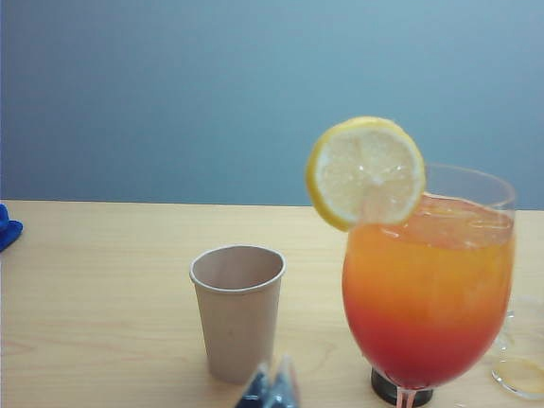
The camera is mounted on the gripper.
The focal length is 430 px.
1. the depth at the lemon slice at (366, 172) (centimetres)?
18.5
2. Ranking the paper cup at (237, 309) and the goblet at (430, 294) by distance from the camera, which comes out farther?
paper cup
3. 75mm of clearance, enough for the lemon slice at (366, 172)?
yes
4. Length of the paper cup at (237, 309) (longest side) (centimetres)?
11.1
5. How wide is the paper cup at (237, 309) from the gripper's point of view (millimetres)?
64
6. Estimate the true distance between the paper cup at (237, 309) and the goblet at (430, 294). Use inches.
7.0
